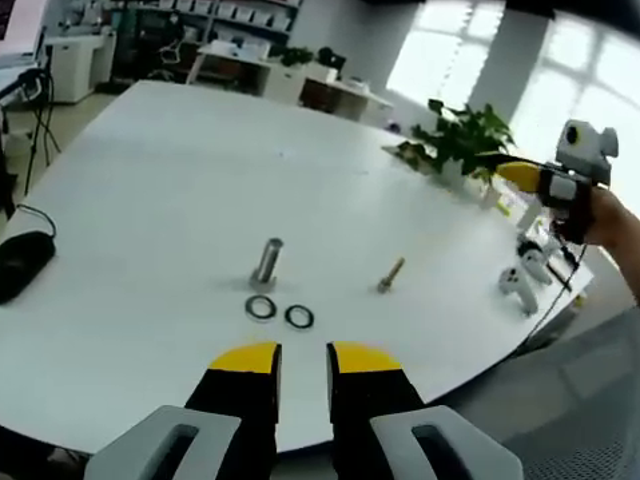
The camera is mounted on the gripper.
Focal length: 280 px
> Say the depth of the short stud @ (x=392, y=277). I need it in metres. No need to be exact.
Around 0.39 metres
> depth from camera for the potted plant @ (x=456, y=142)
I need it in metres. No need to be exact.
Around 0.86 metres
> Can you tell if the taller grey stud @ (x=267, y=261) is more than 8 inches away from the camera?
Yes
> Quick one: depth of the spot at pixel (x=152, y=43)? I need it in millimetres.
Around 3560 millimetres
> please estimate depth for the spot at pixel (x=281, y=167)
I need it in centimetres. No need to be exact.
Around 60 centimetres
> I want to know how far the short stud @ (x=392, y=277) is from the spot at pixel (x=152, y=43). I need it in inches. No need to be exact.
Around 225 inches
